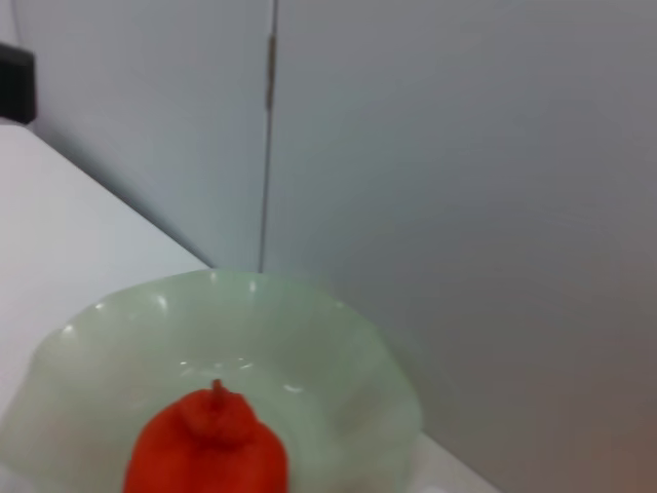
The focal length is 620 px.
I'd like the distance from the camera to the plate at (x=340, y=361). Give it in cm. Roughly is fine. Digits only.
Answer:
40
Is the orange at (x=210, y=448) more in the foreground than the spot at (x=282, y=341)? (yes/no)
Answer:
yes
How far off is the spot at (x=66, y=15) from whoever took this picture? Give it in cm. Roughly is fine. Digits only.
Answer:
55
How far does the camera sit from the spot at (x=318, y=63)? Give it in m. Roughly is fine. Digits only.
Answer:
0.35
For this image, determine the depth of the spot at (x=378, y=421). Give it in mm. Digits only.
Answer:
362
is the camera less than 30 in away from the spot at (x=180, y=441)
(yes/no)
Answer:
yes
